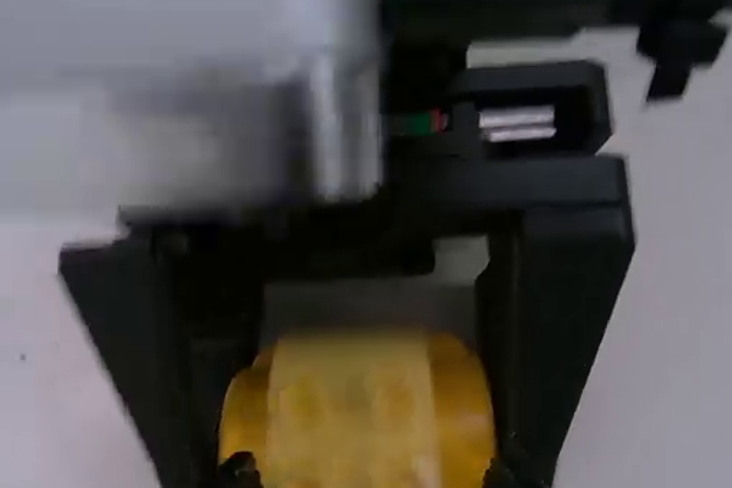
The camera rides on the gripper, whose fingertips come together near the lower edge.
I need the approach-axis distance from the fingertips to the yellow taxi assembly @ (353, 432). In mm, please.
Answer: About 11 mm
